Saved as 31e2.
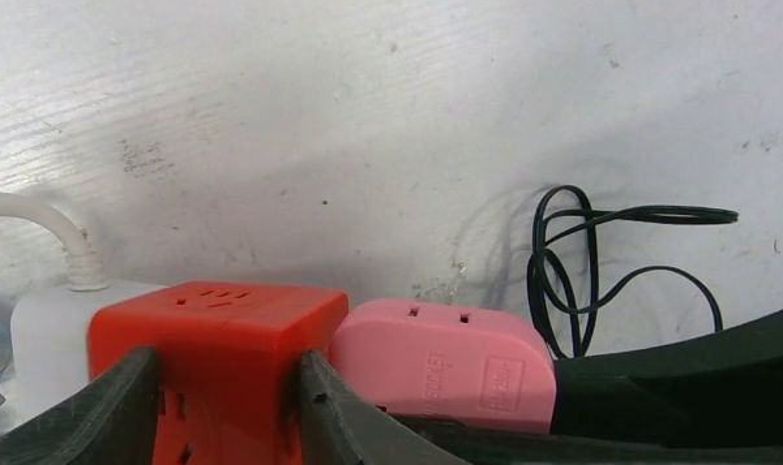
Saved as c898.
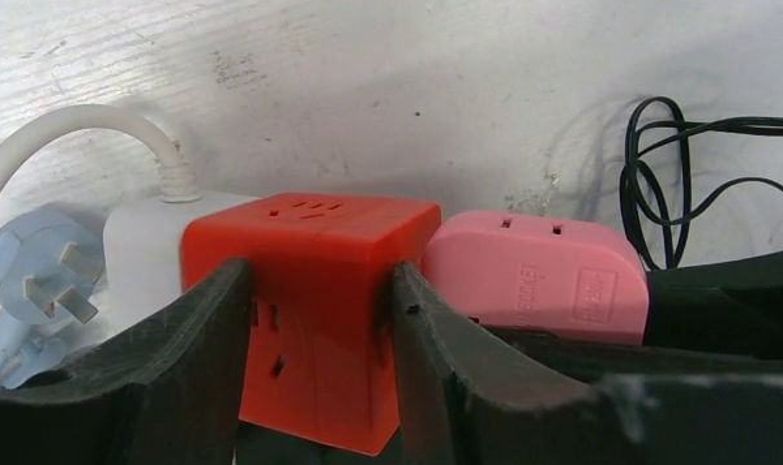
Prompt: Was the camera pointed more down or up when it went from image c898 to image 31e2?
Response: Up.

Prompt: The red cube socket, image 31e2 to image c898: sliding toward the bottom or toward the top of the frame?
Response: Toward the top.

